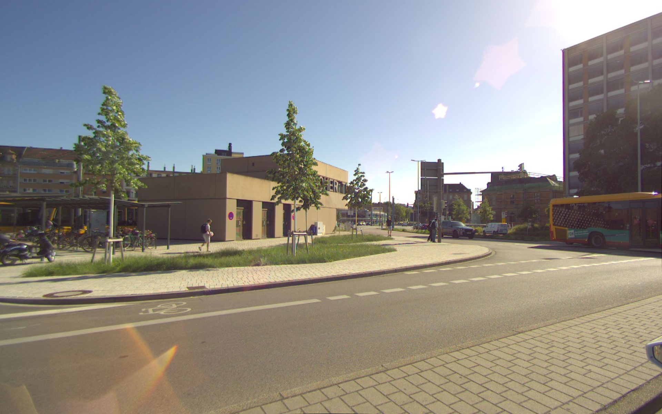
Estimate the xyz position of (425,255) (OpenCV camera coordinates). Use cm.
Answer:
(366, 173, 1343)

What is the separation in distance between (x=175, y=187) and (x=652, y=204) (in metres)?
30.5

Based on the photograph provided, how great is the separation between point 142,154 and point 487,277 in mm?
11275

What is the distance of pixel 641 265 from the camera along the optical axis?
10758 mm

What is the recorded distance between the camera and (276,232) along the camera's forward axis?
28.8 meters

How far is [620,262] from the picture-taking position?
11.5 meters

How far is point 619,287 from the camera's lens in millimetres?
7142

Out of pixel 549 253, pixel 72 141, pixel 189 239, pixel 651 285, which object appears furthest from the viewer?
pixel 189 239

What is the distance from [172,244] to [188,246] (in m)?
1.42

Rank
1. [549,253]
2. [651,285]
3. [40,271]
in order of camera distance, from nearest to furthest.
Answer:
[651,285] → [40,271] → [549,253]

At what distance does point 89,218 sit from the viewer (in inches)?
918

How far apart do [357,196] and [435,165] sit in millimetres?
6472

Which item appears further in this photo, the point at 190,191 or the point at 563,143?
the point at 563,143

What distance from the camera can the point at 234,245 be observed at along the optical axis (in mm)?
18341

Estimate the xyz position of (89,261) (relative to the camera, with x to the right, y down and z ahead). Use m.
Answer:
(-7.93, 1.63, 11.01)

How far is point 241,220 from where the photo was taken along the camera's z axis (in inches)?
1000

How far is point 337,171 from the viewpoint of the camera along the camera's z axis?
40649mm

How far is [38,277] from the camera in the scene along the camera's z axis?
8.77 meters

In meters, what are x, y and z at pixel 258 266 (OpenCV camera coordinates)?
(-2.32, 1.69, 10.55)

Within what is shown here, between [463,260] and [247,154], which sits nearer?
[463,260]

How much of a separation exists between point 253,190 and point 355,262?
16.6 metres

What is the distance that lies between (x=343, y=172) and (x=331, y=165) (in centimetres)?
360
